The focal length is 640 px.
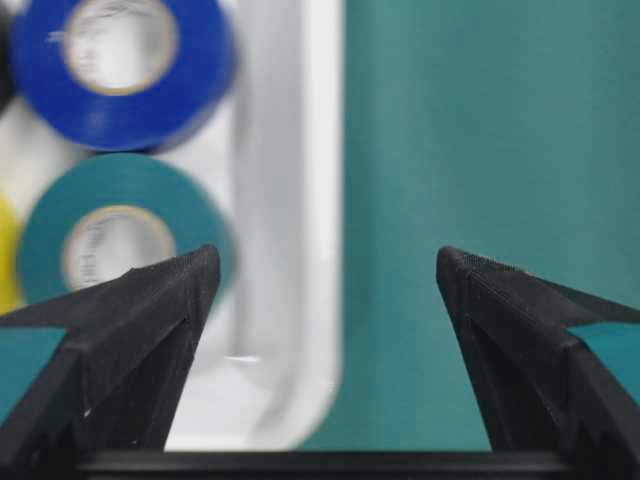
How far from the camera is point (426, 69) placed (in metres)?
0.23

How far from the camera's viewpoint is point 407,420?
0.741ft

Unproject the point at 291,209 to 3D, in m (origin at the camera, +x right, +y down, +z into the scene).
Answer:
(-0.006, -0.009, 0.212)

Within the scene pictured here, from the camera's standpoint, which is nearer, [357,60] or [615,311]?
[615,311]

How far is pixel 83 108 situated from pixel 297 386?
4.64 inches

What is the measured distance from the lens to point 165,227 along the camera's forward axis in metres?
0.21

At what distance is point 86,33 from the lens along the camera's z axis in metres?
0.22

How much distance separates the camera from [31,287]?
0.22 meters

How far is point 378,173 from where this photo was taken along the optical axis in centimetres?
22.9

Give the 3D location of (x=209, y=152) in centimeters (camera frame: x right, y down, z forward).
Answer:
(-3.7, -3.0, 23.2)

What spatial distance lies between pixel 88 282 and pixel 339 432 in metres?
0.10

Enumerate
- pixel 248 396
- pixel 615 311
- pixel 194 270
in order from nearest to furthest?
1. pixel 615 311
2. pixel 194 270
3. pixel 248 396

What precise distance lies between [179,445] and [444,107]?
144mm

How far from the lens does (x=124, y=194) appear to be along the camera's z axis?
21.5cm

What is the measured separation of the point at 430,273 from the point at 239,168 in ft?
0.26

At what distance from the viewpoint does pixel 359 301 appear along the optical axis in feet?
0.75

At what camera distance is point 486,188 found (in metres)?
0.23

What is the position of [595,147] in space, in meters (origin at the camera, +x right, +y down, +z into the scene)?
(0.100, -0.031, 0.223)

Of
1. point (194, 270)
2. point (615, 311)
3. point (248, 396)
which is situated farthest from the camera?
point (248, 396)

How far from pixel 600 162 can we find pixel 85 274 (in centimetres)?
18.3

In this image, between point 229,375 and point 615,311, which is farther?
point 229,375

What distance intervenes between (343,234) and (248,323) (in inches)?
1.85

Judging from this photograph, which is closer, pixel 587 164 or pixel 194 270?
pixel 194 270
